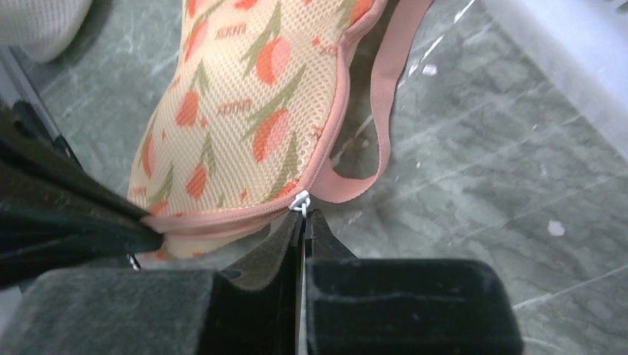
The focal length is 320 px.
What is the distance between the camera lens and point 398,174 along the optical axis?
195mm

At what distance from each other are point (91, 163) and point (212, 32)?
202 millimetres

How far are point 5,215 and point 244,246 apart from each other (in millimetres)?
131

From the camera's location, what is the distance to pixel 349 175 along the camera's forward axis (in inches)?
8.13

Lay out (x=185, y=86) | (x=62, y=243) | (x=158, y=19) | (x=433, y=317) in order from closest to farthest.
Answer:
(x=433, y=317) < (x=62, y=243) < (x=185, y=86) < (x=158, y=19)

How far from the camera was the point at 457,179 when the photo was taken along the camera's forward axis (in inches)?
7.18

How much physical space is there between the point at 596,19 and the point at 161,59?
12.52 inches

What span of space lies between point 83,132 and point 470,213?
1.176ft

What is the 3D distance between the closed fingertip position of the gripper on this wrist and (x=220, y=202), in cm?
5.3

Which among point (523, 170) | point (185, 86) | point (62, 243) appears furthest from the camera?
point (185, 86)

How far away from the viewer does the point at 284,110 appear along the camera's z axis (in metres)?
0.172

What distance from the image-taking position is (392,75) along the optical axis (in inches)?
8.06

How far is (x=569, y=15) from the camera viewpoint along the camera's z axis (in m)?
0.172

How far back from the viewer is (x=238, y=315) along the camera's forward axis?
0.140 ft

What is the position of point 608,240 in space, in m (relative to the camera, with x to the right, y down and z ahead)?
(0.138, 0.031, 0.152)

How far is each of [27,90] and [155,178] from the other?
1.018 ft

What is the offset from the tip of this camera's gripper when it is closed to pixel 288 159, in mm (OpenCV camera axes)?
(-10, -27, 11)

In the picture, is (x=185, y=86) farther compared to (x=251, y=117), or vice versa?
(x=185, y=86)

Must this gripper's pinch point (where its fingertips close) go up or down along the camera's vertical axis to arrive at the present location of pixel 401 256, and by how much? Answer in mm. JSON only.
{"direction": "down", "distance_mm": 28}

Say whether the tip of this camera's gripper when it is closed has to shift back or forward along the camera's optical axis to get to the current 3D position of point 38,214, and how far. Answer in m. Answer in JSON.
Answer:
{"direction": "back", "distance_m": 0.022}

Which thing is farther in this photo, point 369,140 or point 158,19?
point 158,19

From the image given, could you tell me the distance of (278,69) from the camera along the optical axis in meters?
0.180

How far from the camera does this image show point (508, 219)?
170mm

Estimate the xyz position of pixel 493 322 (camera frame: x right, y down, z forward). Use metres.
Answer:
(0.016, 0.014, 0.030)

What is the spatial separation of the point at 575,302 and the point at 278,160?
160 mm

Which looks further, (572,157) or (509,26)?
(509,26)

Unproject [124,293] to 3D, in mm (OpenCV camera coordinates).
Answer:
(-20, 12, 32)
